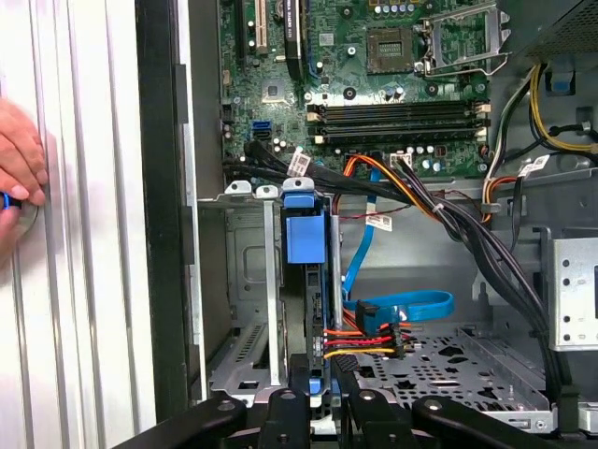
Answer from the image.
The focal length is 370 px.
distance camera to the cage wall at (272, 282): 21.4 cm
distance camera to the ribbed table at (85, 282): 38.4 cm
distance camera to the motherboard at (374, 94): 34.3 cm
